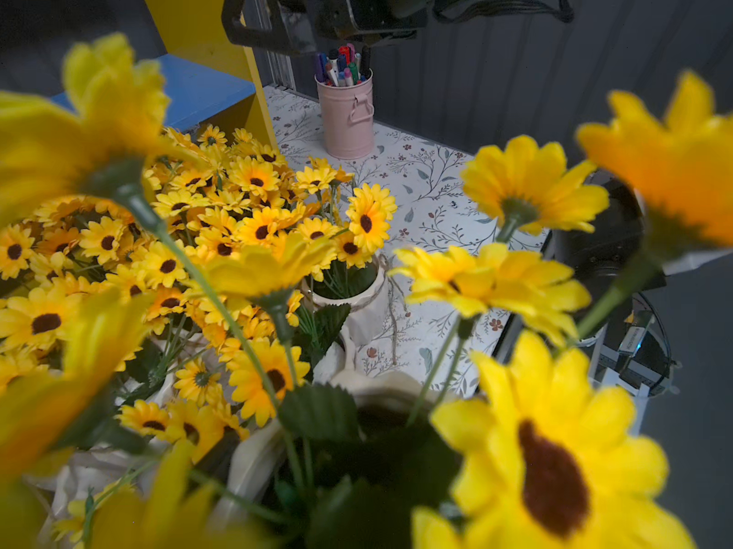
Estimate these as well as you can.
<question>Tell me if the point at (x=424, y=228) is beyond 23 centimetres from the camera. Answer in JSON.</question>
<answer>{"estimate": true}</answer>
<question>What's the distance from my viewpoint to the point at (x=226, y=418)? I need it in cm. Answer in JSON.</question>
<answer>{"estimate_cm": 17.9}</answer>
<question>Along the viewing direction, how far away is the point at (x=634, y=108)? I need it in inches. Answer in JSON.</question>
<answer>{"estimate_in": 2.8}</answer>
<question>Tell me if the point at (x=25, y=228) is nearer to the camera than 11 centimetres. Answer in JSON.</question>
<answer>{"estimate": false}</answer>
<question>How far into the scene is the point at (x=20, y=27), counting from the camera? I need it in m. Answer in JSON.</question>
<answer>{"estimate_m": 0.458}</answer>
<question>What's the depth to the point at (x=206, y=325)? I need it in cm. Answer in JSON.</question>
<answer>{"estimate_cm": 21.9}</answer>
